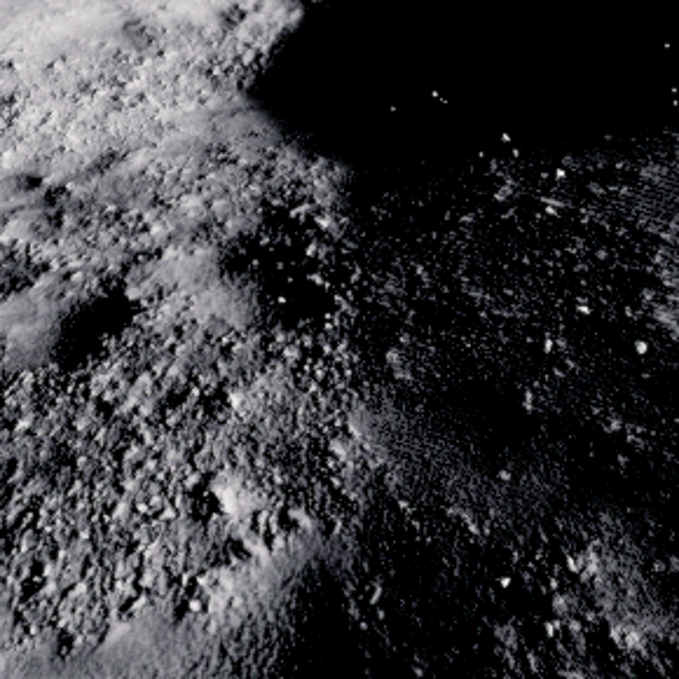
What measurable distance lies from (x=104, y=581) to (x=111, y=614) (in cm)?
13

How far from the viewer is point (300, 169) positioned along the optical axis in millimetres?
5391

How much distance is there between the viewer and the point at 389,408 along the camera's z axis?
307 cm

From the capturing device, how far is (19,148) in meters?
5.93

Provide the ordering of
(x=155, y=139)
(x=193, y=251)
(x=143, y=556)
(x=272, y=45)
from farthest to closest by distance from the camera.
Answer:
(x=272, y=45), (x=155, y=139), (x=193, y=251), (x=143, y=556)

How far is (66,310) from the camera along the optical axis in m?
3.86

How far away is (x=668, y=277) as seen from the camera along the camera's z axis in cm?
335

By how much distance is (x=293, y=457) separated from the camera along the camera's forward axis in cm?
286

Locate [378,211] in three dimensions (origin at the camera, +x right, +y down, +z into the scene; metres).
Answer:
(0.23, -0.80, 4.66)

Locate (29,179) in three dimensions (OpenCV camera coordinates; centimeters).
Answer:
(-235, -122, 550)

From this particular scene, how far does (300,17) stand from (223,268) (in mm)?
5432

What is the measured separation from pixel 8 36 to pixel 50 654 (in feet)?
22.6

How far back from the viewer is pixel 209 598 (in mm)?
2342

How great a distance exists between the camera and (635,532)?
2.32 meters

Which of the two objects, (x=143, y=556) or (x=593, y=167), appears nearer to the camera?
(x=143, y=556)

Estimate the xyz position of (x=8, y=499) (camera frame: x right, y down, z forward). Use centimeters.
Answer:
(-123, 59, 272)

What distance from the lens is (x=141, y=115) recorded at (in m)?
6.56

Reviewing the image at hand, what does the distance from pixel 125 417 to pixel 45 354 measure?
2.32 feet

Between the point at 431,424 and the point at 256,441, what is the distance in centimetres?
69

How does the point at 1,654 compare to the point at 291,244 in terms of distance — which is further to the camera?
the point at 291,244

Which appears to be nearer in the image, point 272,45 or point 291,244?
point 291,244

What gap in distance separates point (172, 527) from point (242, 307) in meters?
1.47

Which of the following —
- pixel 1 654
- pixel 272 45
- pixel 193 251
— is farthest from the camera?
pixel 272 45
